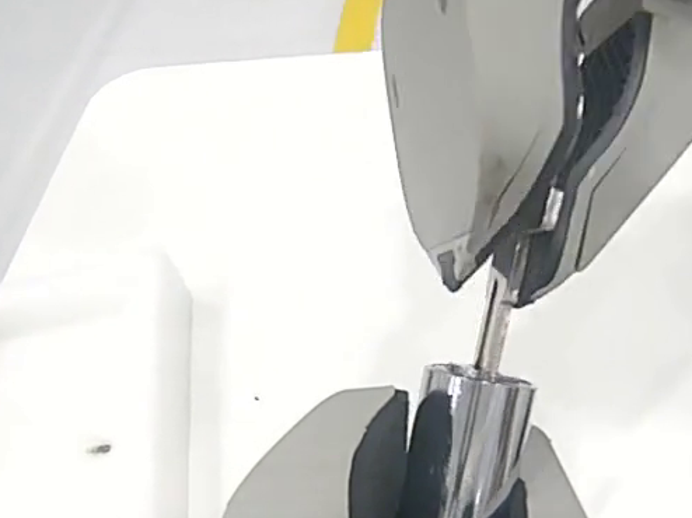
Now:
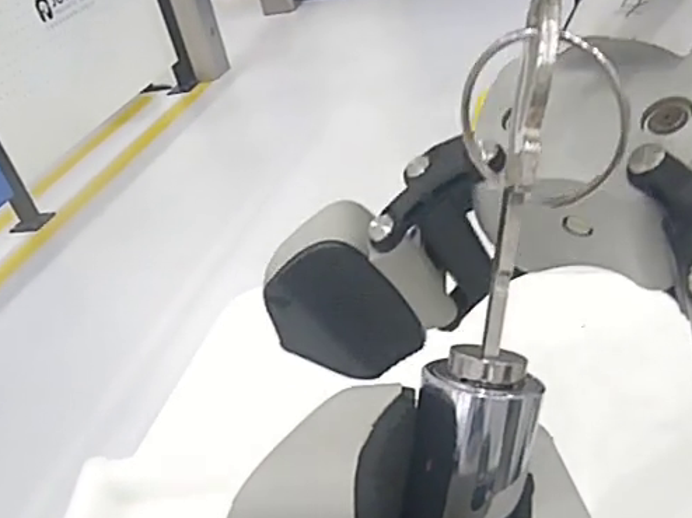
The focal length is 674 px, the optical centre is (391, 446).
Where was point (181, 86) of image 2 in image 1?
out of view
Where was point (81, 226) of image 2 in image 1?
out of view
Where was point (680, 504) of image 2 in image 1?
[614, 304]
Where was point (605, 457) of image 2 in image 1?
hidden
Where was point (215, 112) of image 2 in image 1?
out of view
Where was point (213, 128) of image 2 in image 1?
out of view
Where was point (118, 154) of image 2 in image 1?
out of view
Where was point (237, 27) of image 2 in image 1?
out of view
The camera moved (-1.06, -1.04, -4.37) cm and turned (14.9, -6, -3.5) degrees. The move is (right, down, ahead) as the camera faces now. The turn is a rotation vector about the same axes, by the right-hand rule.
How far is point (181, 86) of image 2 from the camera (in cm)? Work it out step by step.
Same point in image 1: out of view, so can't triangulate
Estimated depth ~ 353.9 cm
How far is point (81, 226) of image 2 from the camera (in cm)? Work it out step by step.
Same point in image 1: out of view, so can't triangulate
Estimated depth ~ 254.6 cm
